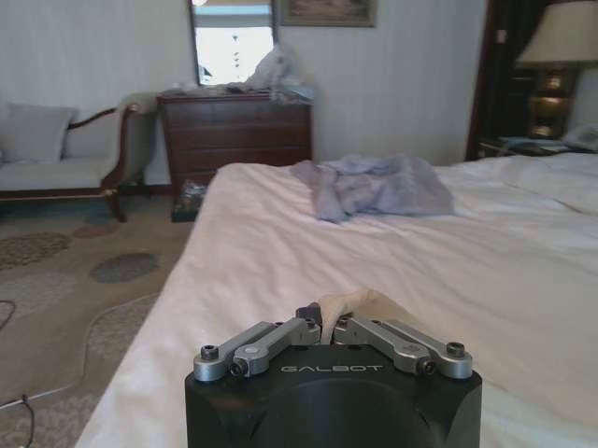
distance camera to the spot at (x=70, y=99):
3.1 metres
distance camera to the spot at (x=89, y=143):
3.1 metres
distance camera to the spot at (x=230, y=127):
2.8 metres
distance camera to the spot at (x=526, y=113):
3.2 metres
distance camera to the spot at (x=448, y=130):
3.5 metres
distance camera to the spot at (x=114, y=390):
0.4 metres
measured depth of the spot at (x=133, y=72):
3.1 metres
